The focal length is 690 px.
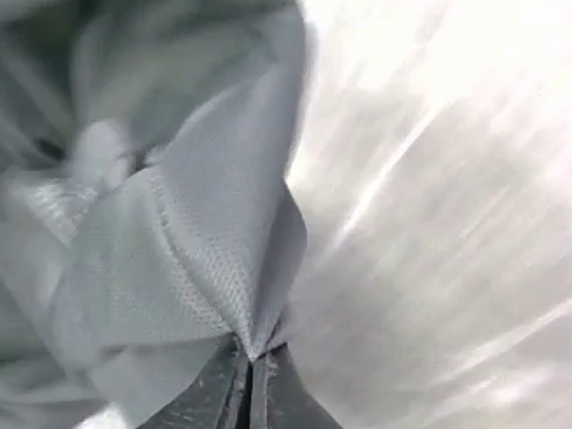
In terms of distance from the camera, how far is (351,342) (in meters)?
0.429

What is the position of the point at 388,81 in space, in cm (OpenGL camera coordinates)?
(6.7, 8.7, -45.8)

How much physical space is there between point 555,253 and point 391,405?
0.141 meters

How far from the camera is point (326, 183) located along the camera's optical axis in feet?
1.468

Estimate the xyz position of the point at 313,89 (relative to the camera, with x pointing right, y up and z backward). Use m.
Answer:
(0.018, 0.082, -0.460)

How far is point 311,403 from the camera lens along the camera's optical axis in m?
0.098

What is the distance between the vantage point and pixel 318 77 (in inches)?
18.17

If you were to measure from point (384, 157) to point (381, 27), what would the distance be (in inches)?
3.52

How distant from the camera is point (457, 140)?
449mm

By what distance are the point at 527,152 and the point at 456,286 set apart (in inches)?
3.89

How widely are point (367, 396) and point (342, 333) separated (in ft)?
0.137

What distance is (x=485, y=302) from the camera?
42.9 centimetres

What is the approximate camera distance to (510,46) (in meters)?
0.458

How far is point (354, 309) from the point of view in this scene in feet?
1.419

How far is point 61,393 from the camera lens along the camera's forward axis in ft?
1.326

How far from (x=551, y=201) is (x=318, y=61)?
176 mm

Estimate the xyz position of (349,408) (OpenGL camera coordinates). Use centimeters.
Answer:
(4.0, -12.1, -42.1)

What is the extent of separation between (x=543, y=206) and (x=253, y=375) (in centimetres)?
36.8
